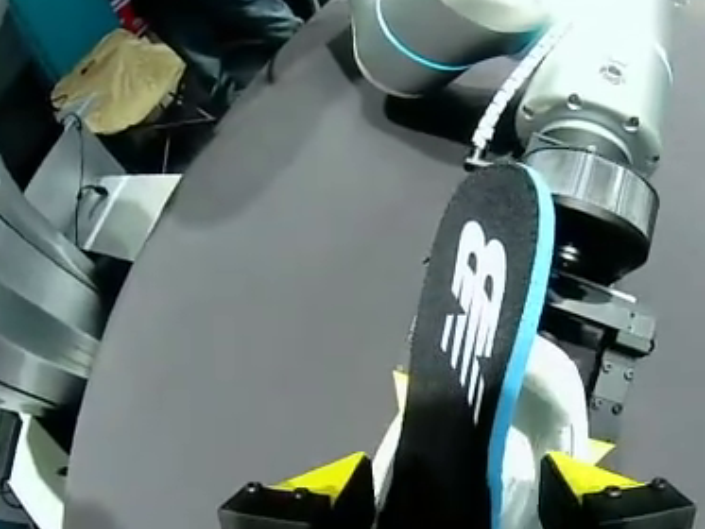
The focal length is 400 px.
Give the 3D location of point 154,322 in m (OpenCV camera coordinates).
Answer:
(-0.187, 0.046, 0.337)

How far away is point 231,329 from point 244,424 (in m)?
0.076

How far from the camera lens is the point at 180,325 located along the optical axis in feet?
1.065

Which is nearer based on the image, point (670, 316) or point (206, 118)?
point (670, 316)

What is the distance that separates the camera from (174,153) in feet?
5.990

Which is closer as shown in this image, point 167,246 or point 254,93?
point 167,246

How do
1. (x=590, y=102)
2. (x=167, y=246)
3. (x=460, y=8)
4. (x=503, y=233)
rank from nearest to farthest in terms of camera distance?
(x=503, y=233)
(x=590, y=102)
(x=460, y=8)
(x=167, y=246)

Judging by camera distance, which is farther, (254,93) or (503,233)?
(254,93)

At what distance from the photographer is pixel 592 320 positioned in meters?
0.172

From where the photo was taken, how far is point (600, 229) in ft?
0.423

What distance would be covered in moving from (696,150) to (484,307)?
0.358m

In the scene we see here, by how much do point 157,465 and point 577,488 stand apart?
0.311 m

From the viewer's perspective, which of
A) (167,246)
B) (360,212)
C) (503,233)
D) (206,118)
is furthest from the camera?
(206,118)

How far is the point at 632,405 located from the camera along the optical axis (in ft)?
0.633

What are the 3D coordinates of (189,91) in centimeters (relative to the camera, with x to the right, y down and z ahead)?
(-86.7, -87.2, 179.0)

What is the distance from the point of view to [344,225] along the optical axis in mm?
323

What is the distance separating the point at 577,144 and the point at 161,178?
0.873m

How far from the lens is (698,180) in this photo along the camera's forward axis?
0.838ft

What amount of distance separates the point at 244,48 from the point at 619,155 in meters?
1.444

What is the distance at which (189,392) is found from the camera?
29.1 centimetres

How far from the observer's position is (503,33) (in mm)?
215

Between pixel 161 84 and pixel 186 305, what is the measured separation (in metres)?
1.862

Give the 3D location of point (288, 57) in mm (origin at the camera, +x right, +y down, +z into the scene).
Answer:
(-105, -288, 508)
